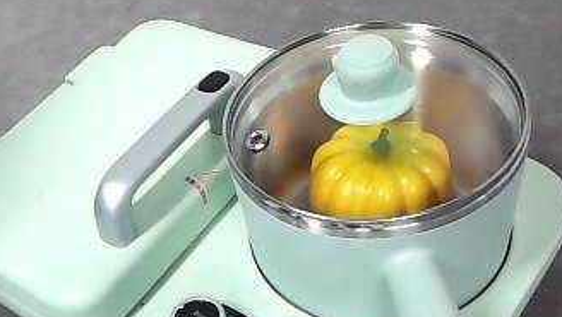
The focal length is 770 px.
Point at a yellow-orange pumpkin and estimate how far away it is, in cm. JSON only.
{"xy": [381, 172], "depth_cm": 43.6}
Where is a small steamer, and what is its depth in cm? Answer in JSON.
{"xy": [364, 261], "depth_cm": 38.6}
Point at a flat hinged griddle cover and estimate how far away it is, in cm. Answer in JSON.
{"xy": [64, 215], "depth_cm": 49.2}
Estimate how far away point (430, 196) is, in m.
0.429
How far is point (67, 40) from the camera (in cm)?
79.2
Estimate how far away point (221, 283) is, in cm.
47.6
